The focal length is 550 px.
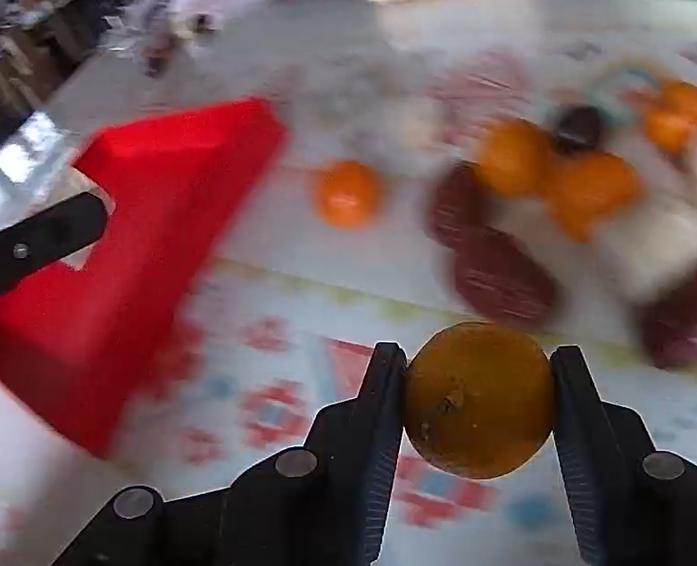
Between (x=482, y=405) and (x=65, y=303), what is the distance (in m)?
0.345

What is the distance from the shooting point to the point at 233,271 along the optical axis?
0.292 metres

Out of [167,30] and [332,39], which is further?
[167,30]

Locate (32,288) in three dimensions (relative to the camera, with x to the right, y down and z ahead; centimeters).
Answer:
(-26.4, 1.3, 40.0)

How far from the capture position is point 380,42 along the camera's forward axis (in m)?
0.389

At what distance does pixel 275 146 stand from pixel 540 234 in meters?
0.192

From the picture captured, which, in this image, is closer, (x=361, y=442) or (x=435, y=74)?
(x=361, y=442)

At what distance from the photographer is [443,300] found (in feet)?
0.717

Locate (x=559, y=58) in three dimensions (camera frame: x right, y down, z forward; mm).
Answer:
(120, -131, 283)

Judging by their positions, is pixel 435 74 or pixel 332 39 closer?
pixel 435 74

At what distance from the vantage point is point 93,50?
3.804 meters

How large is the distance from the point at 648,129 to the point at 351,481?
197mm

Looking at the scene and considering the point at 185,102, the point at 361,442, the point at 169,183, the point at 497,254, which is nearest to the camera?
the point at 361,442

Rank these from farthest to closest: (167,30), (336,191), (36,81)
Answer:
1. (36,81)
2. (167,30)
3. (336,191)

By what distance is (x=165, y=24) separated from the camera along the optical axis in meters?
0.774

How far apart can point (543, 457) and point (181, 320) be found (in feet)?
0.656

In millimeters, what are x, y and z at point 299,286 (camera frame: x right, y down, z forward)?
(-24, 2, 262)

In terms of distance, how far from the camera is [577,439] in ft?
0.274

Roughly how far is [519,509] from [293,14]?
0.515 meters

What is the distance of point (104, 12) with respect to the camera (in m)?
3.487

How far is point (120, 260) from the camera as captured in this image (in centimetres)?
35.4

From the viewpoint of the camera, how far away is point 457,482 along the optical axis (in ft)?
0.562

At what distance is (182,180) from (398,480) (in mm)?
277
